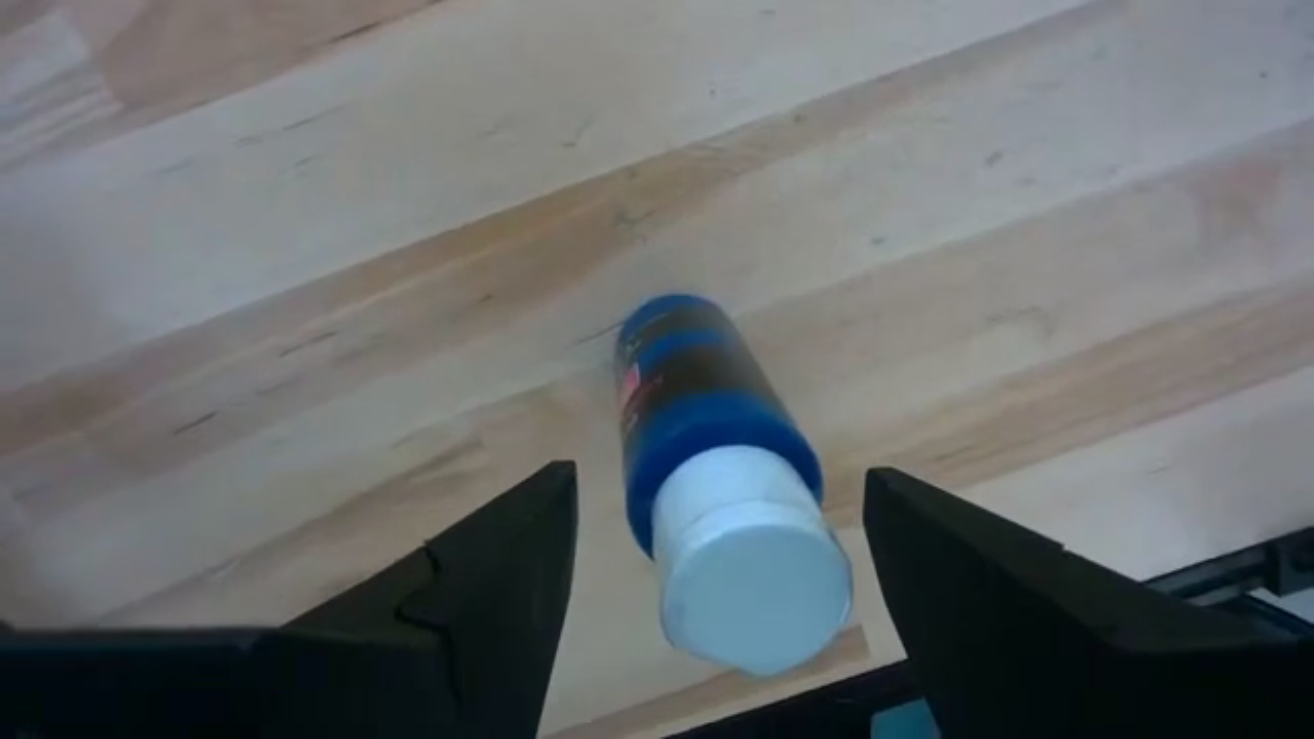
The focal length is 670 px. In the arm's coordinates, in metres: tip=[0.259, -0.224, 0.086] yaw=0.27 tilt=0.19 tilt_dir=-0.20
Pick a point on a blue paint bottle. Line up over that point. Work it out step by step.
Blue paint bottle: at (723, 471)
Going straight down, the gripper lands at: (724, 490)
Gap right in the image ~ -0.003 m
Gap up in the image ~ 0.009 m
Image right, in the arm's axes = (cos(yaw), sin(yaw)) = (cos(0.27), sin(0.27)) = (0.964, 0.267)
Image up, in the arm's axes = (-sin(yaw), cos(yaw)) = (-0.267, 0.964)
Move = gap right * image right + gap up * image up = -0.003 * (0.964, 0.267) + 0.009 * (-0.267, 0.964) = (-0.005, 0.008) m
Goal = tip + move = (0.259, -0.224) + (-0.005, 0.008) = (0.254, -0.216) m
Distance to move = sqrt((-0.005)**2 + 0.008**2) = 0.009 m
Already lined up (within 0.02 m)? 0.009 < 0.02, so yes
